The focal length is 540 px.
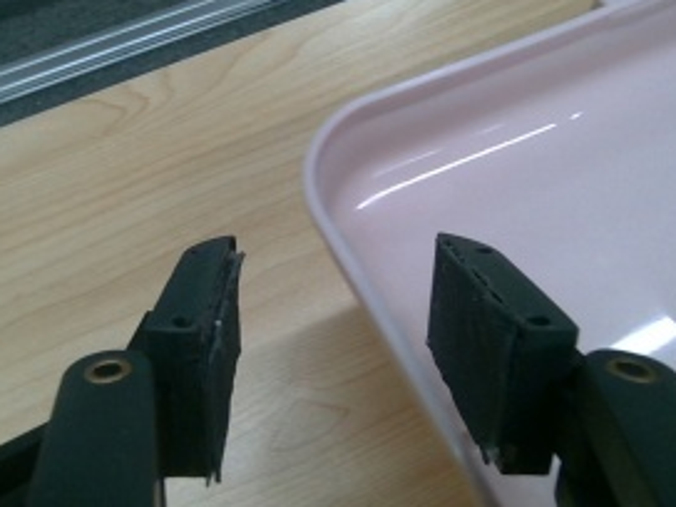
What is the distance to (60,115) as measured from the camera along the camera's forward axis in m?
0.247

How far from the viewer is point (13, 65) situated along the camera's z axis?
99.9 cm

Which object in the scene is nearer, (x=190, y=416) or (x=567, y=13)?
(x=190, y=416)

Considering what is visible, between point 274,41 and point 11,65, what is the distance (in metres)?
0.985

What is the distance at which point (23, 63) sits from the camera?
100.2cm

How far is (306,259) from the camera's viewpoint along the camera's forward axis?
0.737ft

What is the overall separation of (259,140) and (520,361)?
19.5 cm

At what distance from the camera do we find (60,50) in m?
1.020

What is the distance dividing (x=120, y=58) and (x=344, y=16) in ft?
2.995

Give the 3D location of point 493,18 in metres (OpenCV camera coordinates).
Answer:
(0.080, -0.123, 0.290)

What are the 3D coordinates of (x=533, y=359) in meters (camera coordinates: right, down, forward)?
(0.026, 0.014, 0.075)

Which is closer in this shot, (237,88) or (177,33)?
(237,88)

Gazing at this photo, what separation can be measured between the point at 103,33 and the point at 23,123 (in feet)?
3.117

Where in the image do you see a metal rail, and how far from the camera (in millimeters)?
(65,63), 1012 millimeters

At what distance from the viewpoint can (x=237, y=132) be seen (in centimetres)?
24.9

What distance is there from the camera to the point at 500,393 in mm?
79

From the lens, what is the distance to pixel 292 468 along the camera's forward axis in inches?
7.52

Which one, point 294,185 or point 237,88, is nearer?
point 294,185
